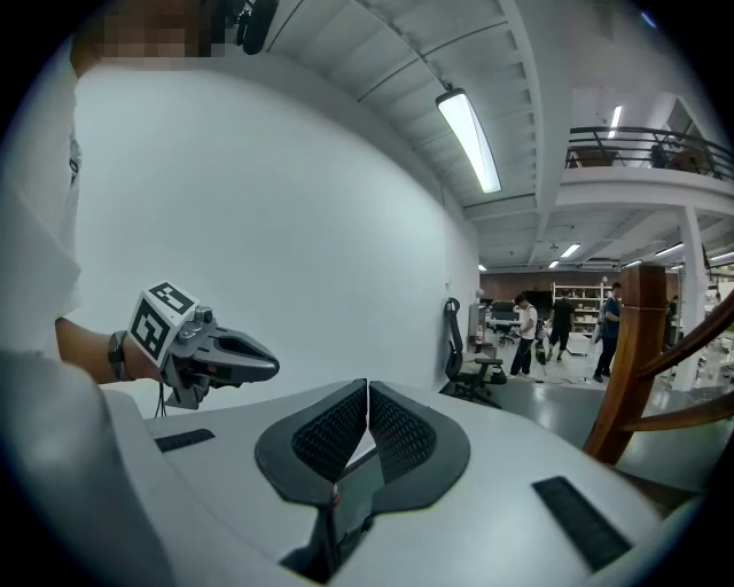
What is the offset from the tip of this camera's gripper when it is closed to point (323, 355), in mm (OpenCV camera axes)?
(-196, 221, 644)

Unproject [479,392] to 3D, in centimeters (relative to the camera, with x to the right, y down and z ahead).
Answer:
(120.8, 105.5, 155.1)

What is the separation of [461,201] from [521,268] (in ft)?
13.812

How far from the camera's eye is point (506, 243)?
3558mm

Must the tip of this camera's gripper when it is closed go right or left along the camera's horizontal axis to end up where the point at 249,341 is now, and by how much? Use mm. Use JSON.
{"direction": "left", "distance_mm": 169}

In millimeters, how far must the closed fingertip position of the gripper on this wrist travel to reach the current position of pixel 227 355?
179

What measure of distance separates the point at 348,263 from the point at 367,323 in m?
0.345

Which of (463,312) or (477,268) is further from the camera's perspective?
(477,268)

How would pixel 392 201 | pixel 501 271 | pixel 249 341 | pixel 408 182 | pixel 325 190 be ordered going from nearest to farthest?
pixel 249 341 → pixel 325 190 → pixel 392 201 → pixel 408 182 → pixel 501 271

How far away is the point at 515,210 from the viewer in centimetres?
189.8

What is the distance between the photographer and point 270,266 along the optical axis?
580mm

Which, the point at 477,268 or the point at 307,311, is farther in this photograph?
the point at 477,268

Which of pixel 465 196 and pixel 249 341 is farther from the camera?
pixel 465 196

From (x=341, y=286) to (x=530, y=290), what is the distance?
6.353 metres

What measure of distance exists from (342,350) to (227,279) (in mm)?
580

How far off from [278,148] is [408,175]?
1059 millimetres

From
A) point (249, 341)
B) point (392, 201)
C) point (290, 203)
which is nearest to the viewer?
point (249, 341)

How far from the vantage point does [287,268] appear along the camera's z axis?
0.628 metres

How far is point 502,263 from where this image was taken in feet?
15.234

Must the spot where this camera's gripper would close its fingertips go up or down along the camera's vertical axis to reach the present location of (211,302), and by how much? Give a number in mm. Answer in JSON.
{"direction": "up", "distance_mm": 33}

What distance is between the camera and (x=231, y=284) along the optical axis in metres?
0.487

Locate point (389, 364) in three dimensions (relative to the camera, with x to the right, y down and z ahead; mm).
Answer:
(135, 449, 1091)

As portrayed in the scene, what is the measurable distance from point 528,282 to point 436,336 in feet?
17.032

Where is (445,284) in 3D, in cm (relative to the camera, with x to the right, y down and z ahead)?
(80.9, -11.4, 173.7)

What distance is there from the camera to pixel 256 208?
528 mm

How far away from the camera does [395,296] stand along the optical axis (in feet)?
3.653

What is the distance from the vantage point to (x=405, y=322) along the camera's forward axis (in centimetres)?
120.3
